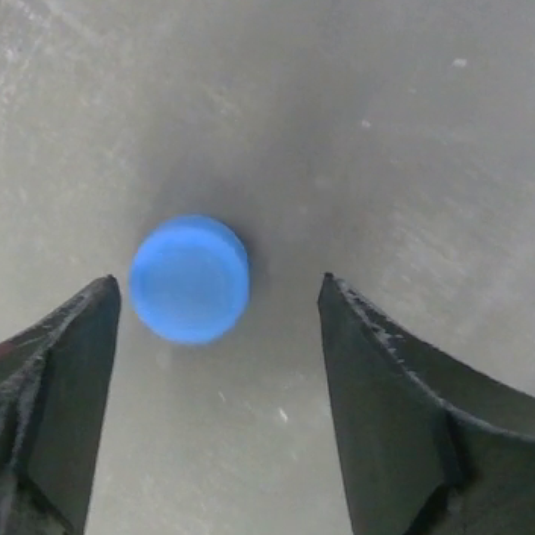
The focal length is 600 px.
I'm about to grab the round blue plastic screw cap. How wide is it? 3.2 centimeters
distance from camera to the round blue plastic screw cap? 15.9 centimeters
